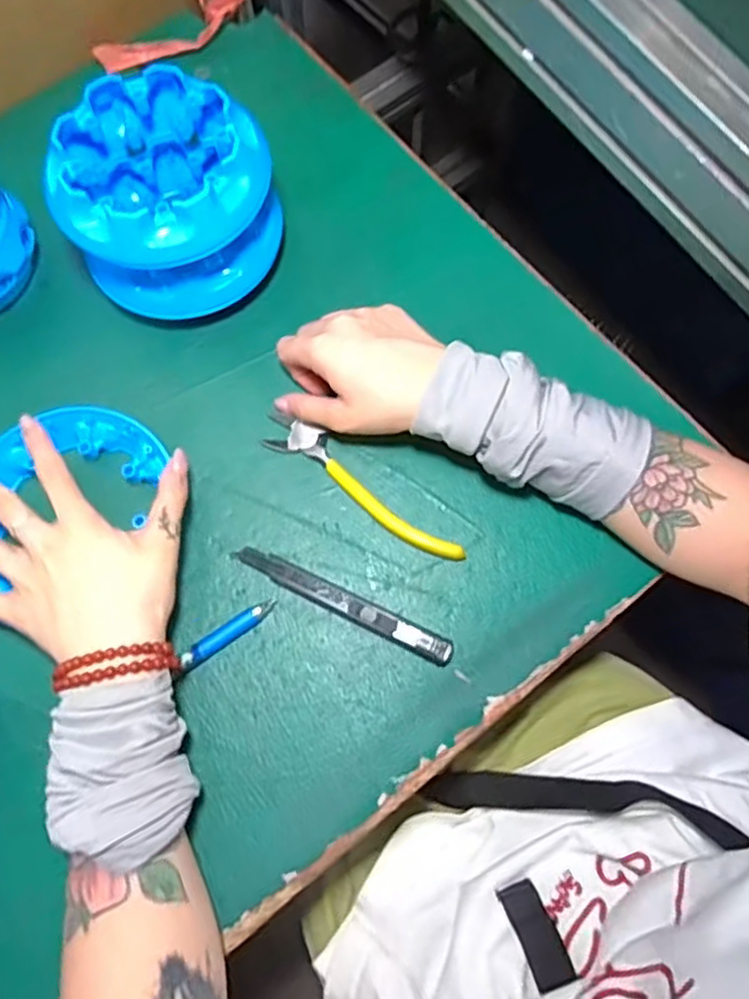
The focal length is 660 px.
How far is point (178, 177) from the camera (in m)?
0.383
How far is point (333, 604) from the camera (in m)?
0.384
